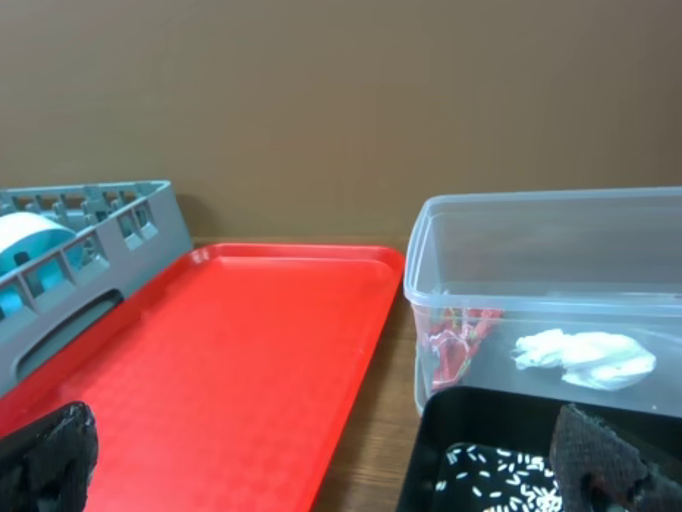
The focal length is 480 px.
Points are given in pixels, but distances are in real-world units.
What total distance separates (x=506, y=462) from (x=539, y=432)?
0.028m

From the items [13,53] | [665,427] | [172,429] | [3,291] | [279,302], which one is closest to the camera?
[665,427]

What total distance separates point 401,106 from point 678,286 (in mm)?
325

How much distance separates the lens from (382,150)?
576 millimetres

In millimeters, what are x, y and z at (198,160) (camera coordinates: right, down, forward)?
(-196, -131, 647)

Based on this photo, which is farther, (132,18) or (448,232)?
(132,18)

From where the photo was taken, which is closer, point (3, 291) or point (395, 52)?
point (3, 291)

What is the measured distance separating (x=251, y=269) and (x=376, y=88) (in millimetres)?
261

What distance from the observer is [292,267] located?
57.6cm

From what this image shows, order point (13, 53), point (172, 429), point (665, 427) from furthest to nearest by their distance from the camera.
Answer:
point (13, 53) > point (172, 429) > point (665, 427)

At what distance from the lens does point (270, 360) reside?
0.420 metres

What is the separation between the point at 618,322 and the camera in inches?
10.87

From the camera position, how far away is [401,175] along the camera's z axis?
22.95 inches

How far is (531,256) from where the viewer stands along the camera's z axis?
0.440 meters

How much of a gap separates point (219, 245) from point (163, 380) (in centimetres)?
24.9

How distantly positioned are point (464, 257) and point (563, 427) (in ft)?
1.213

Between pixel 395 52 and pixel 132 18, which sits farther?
pixel 132 18

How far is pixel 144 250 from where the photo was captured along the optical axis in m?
0.579

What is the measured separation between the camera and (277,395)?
379 mm

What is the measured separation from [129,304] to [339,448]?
31.5 centimetres

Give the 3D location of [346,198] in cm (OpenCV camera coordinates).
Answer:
(0.7, -7.4, 61.6)

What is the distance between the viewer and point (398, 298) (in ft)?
1.604

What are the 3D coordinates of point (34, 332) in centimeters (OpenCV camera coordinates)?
(-28.6, 7.1, 43.1)
